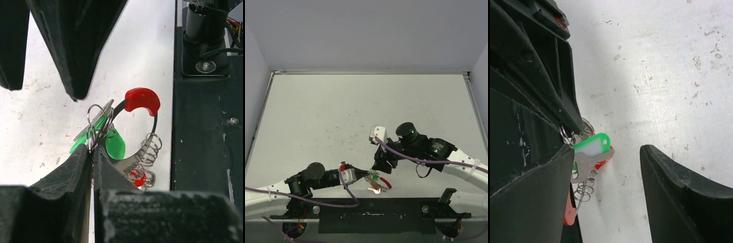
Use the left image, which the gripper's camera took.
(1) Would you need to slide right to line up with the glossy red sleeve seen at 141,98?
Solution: yes
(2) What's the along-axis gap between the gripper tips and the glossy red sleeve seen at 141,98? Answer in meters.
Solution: 0.044 m
